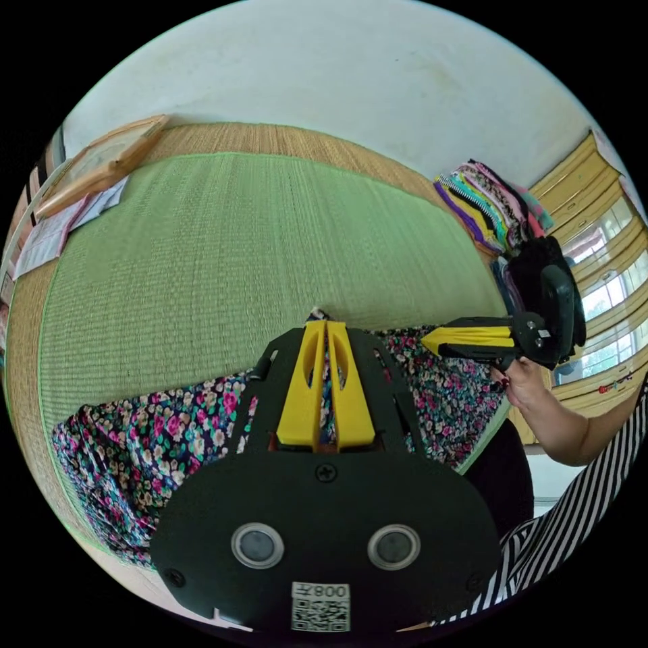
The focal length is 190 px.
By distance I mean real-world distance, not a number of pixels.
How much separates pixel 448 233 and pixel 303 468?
0.675 metres

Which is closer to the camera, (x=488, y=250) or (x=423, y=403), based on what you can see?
(x=423, y=403)

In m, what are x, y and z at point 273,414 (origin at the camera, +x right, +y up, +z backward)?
(-0.021, -0.033, -0.069)

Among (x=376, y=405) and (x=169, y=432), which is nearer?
(x=376, y=405)

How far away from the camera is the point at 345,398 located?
0.076 m

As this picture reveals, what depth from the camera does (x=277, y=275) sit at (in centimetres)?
21.9

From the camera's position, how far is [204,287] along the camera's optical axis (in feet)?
0.600

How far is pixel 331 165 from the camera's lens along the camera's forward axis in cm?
35.3

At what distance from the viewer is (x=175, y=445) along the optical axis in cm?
11.8

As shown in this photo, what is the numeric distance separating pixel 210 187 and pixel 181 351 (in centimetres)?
26.2

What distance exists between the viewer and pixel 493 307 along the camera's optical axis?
0.466m

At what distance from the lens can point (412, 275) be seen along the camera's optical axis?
326 mm

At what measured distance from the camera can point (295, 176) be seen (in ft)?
0.955

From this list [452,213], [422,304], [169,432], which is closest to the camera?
[169,432]

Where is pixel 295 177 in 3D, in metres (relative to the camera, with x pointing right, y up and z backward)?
(-0.059, 0.286, -0.289)

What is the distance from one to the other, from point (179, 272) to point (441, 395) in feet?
1.291

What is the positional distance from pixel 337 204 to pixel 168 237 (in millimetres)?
282

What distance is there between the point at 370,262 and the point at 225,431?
11.62 inches

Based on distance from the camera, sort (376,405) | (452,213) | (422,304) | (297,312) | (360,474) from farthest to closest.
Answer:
1. (452,213)
2. (422,304)
3. (297,312)
4. (376,405)
5. (360,474)

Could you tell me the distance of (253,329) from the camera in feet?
0.630

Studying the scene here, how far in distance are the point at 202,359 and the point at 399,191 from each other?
60.9cm

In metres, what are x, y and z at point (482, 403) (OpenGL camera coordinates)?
(0.304, -0.144, -0.280)

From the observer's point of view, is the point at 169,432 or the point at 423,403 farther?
the point at 423,403
